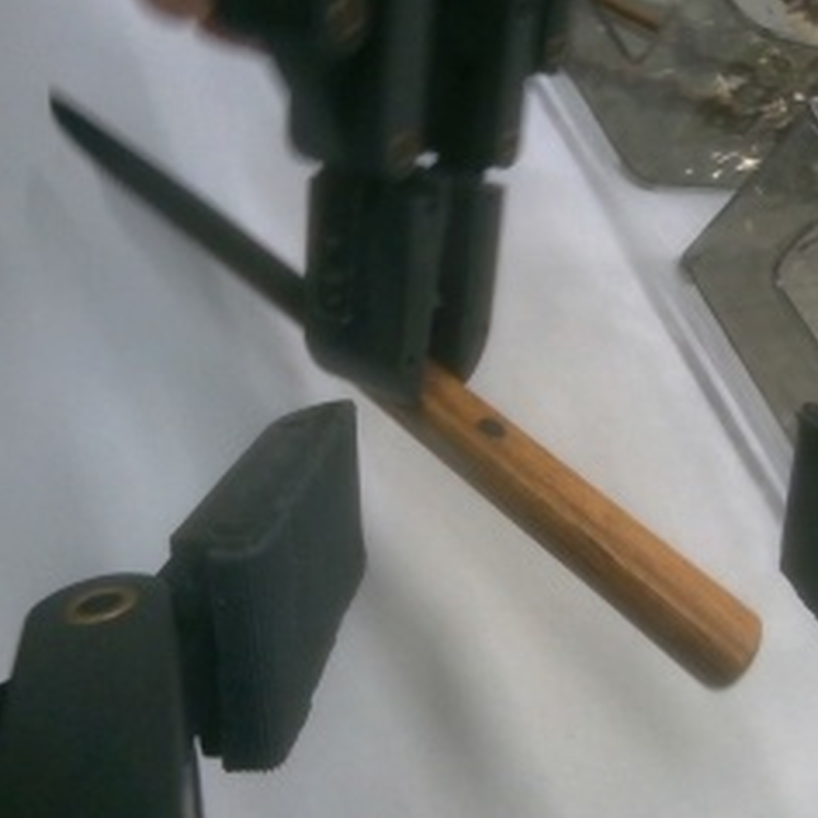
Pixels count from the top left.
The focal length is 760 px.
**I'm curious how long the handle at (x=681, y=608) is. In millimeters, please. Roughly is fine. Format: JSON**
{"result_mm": 74}

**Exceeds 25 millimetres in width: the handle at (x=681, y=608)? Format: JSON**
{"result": false}

